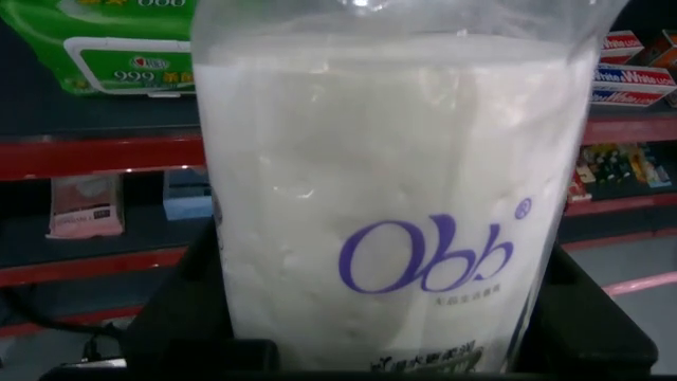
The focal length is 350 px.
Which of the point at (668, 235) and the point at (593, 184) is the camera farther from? the point at (668, 235)
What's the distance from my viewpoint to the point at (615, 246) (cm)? 147 cm
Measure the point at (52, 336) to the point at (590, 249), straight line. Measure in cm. 193 cm
